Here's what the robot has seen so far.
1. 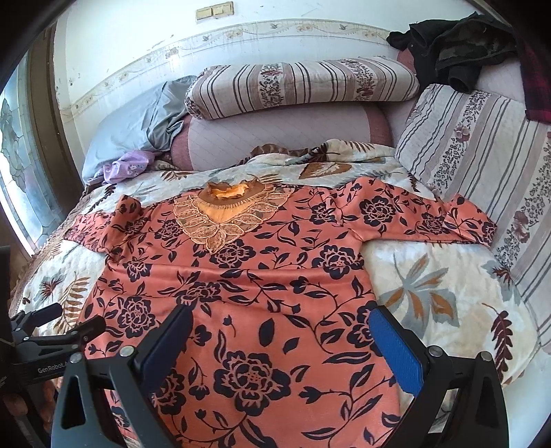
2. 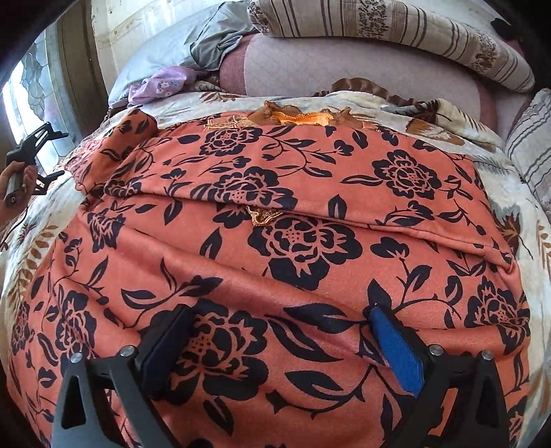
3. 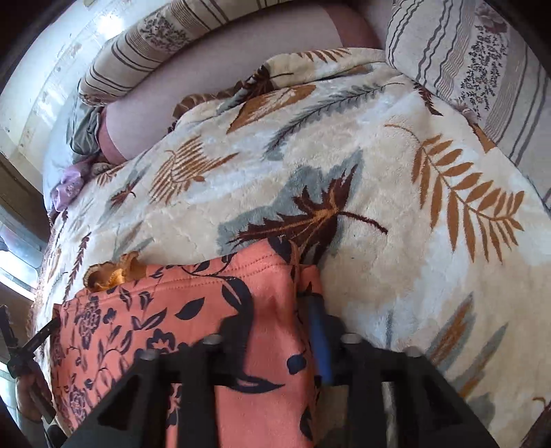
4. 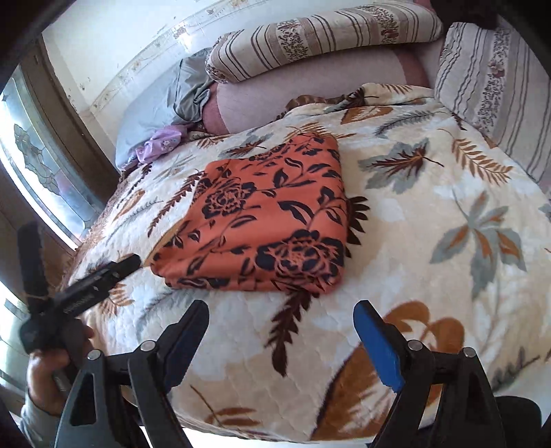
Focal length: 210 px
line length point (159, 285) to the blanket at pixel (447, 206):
43.1 cm
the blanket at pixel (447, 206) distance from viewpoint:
20.9 cm
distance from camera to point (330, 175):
25.3 cm
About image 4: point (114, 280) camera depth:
15.3 cm
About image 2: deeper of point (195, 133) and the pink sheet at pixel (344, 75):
The pink sheet at pixel (344, 75)
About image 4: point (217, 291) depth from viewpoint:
24.3 cm
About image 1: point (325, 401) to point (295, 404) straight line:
3.0 cm
